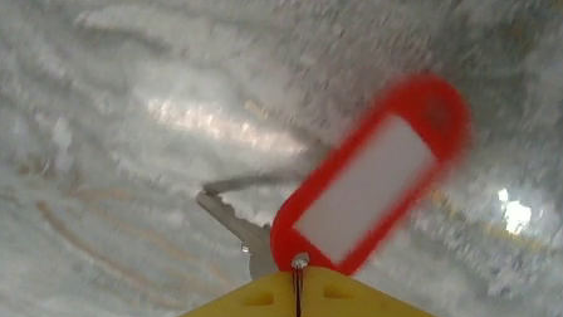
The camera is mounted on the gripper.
What would a ruler say the red-headed key is, lengthwise? In cm, please. Answer in JSON.
=> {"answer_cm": 4.5}
How broad is the red-headed key? In cm, please. Answer in JSON.
=> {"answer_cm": 2.0}
How far back from the lens is the red-headed key? In cm, please. Answer in JSON.
=> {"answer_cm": 9.9}
